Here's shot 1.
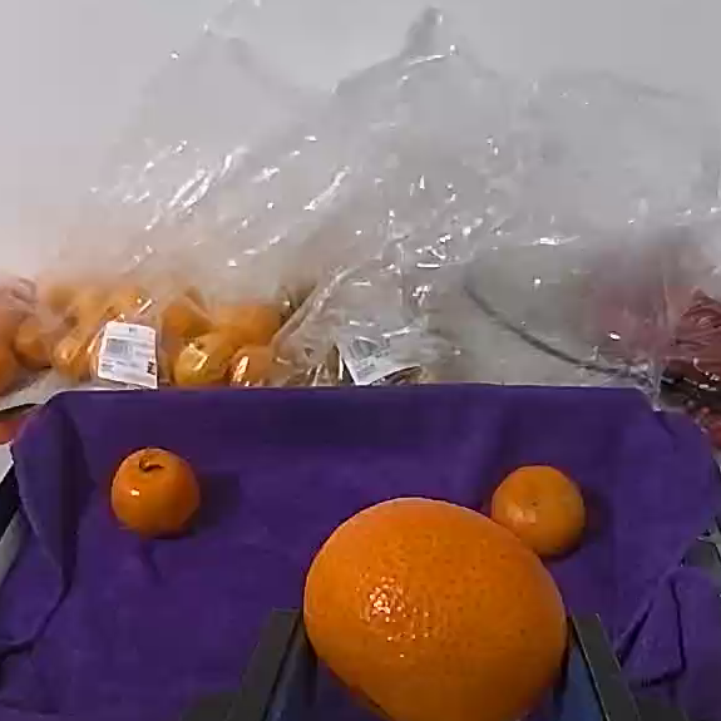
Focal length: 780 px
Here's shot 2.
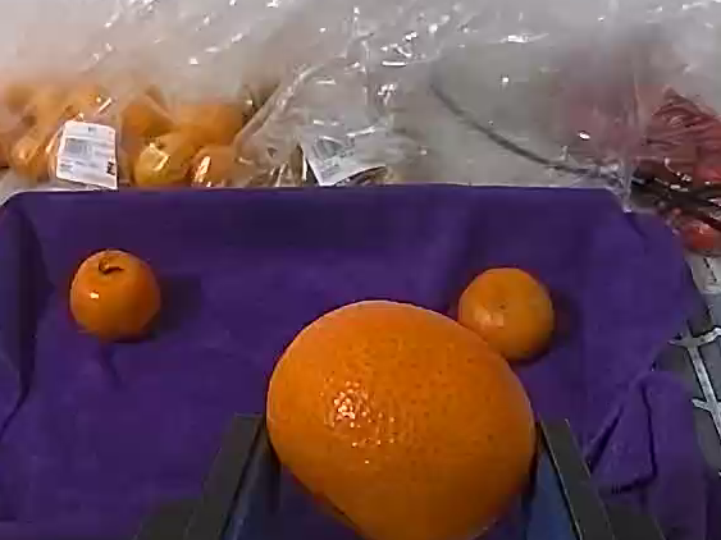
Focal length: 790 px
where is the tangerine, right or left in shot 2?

left

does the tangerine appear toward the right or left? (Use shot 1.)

left

